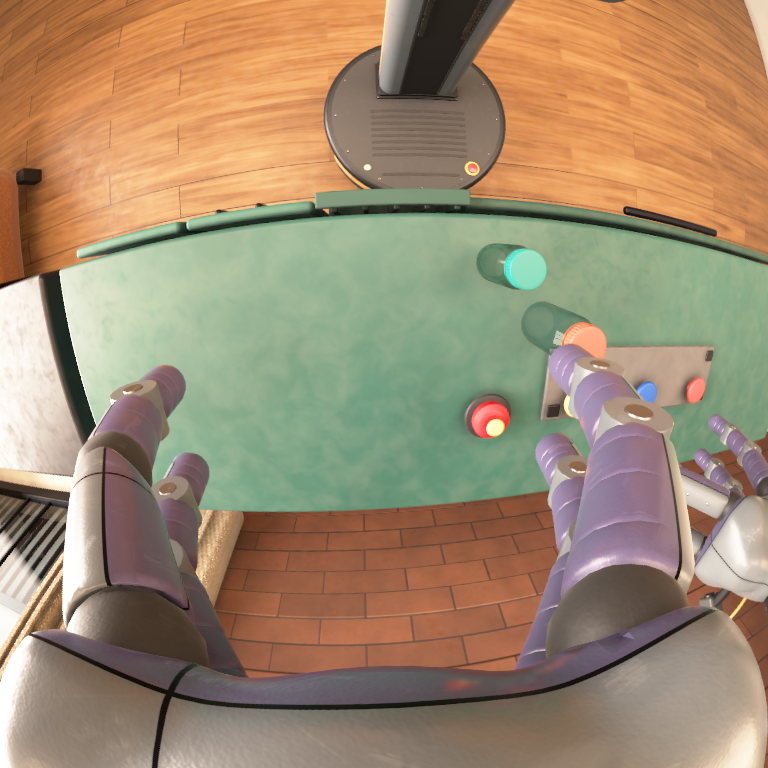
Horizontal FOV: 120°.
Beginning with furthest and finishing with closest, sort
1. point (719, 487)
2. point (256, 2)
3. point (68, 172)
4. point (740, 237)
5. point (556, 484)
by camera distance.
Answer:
point (740, 237) > point (68, 172) > point (256, 2) > point (719, 487) > point (556, 484)

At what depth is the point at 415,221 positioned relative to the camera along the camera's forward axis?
466 millimetres

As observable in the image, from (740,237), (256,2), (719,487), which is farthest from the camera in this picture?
(740,237)

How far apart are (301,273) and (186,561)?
445mm

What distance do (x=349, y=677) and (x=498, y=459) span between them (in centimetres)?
63.3

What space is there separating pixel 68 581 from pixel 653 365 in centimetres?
76.4

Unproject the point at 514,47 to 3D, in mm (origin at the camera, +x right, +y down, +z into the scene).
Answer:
(546, -1409, 1007)

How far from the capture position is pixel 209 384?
1.768 ft

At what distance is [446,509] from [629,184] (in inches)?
66.17

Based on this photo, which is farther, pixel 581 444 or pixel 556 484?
pixel 581 444

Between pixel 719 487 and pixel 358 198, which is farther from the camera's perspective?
pixel 358 198

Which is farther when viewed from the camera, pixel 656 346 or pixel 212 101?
pixel 212 101

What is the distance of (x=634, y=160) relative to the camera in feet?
3.916

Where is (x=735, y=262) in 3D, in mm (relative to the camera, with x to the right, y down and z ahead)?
(743, -257, 491)

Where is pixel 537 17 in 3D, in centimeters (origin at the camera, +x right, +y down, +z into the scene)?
(67.6, -161.5, 93.1)

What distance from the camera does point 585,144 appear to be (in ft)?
3.865

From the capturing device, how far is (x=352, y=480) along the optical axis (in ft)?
2.029

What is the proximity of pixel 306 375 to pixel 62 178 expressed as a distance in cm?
179.0

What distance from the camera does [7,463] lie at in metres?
0.652

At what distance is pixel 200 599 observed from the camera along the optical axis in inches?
3.32

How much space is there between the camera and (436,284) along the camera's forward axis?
501mm

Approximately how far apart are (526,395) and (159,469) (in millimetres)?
678

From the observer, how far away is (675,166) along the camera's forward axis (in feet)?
3.900
